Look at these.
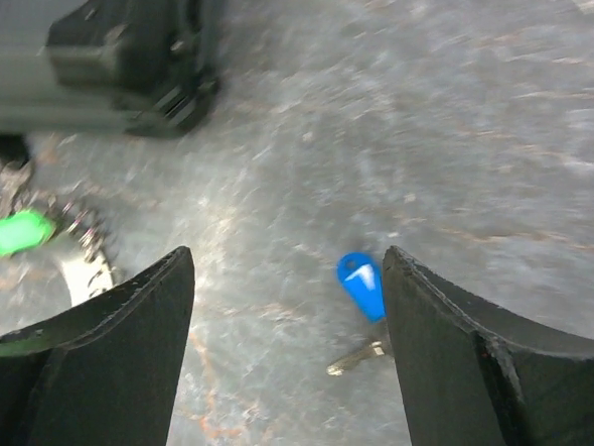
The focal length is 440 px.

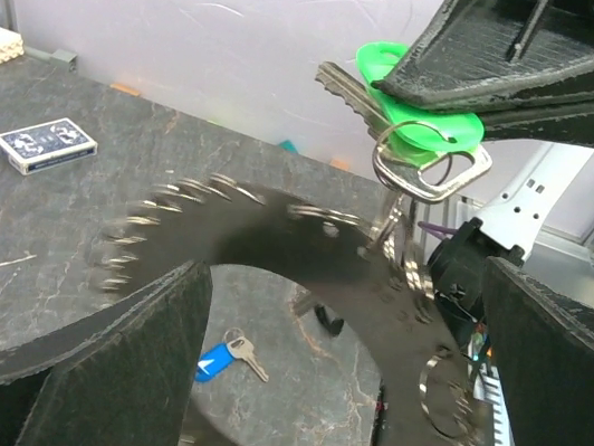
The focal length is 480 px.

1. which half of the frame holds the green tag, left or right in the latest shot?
right
